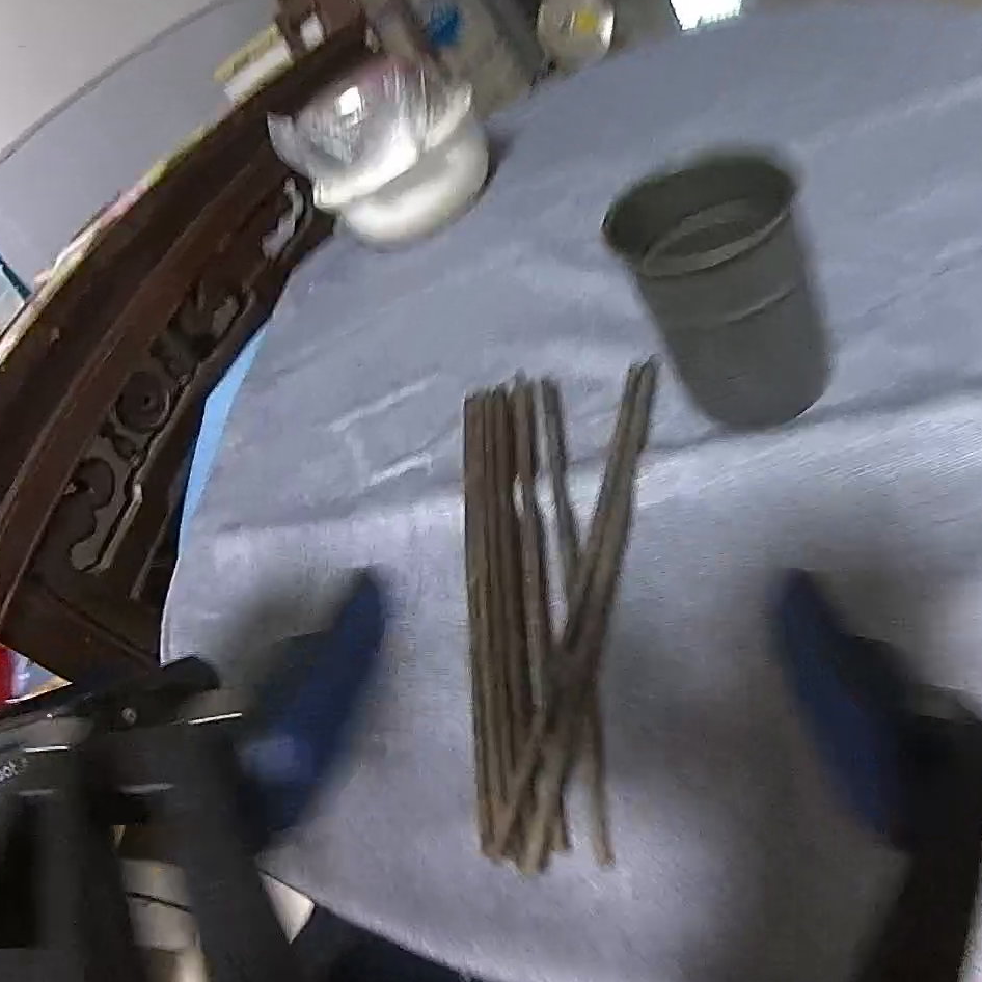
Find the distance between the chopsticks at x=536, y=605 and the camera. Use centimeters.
27.5 centimeters
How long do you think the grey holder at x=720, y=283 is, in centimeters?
12.2 centimeters
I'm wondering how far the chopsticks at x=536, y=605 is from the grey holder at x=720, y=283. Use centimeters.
15.9 centimeters
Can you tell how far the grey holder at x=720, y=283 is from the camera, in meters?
0.226 meters
